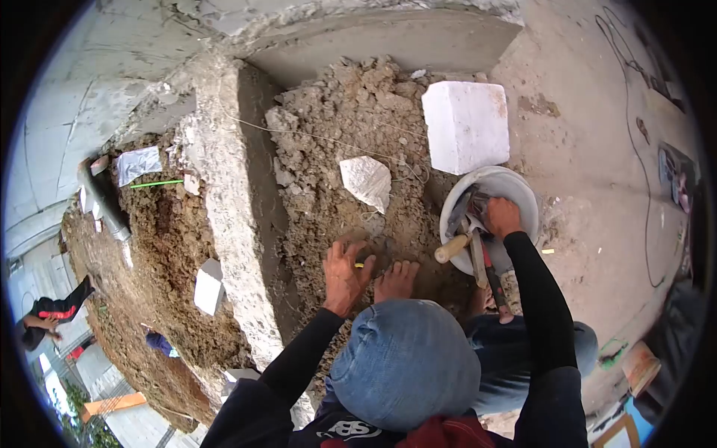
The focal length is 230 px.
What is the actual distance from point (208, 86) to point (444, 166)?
0.529 metres

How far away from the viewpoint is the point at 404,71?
0.459 meters

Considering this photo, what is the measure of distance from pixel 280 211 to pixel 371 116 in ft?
0.981

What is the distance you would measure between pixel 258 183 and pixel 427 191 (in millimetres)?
442

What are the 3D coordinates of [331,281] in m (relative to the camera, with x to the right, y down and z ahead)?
(-0.050, 0.092, 0.465)

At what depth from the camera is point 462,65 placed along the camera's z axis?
391mm

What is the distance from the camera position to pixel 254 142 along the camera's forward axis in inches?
15.01

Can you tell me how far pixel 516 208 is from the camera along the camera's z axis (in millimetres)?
446

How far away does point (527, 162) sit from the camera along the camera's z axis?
589 millimetres

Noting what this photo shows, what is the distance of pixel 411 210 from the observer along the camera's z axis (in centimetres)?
55.7

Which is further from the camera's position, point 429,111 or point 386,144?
point 386,144

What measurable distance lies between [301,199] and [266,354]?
1.288 feet

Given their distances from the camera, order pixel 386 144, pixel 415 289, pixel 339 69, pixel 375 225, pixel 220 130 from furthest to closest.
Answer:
pixel 415 289
pixel 375 225
pixel 386 144
pixel 339 69
pixel 220 130

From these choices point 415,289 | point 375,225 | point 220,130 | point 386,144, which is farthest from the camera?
point 415,289

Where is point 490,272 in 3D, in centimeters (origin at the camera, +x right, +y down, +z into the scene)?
(31.0, 8.3, 46.3)

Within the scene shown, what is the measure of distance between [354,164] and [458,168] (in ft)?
0.721

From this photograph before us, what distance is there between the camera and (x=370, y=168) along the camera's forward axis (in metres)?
0.470

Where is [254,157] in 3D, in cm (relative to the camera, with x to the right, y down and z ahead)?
(-19.2, -15.1, 38.5)

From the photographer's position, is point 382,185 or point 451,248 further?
point 382,185

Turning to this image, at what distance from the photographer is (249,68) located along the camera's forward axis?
0.326 m

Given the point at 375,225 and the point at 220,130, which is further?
the point at 375,225

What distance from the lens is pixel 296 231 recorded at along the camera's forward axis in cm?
50.3

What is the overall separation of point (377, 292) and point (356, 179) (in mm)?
302
